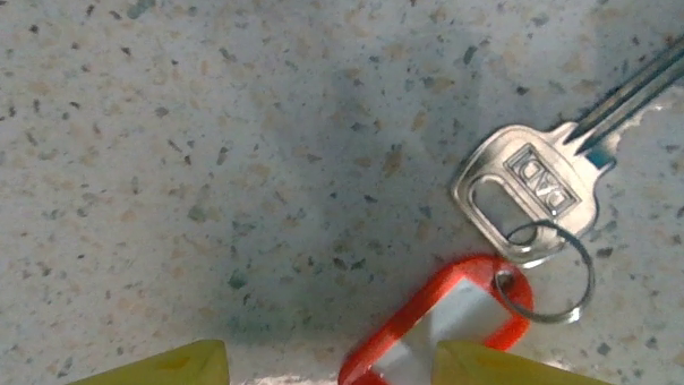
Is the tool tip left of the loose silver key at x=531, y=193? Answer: Yes.
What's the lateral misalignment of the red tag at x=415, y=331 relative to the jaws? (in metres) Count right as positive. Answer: 0.018
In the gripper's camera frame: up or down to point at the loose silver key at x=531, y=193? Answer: up
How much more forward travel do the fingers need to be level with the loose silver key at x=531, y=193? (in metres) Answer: 0.008
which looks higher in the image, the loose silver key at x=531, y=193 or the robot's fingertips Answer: The loose silver key at x=531, y=193.
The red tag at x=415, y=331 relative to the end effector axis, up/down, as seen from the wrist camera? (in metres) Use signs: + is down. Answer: -0.005
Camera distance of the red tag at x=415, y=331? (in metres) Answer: 0.094
